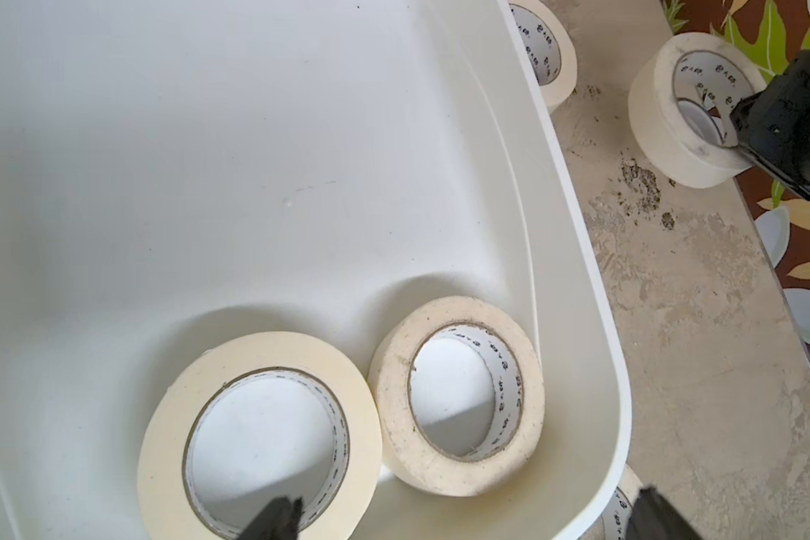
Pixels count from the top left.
Counting everything to the gripper's left as seen by the camera, is the cream art tape roll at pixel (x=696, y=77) one of the things counted?

no

If someone blew on the cream art tape roll from the side facing away from the middle of the photo, which way would it drift in the image, left or right?

left

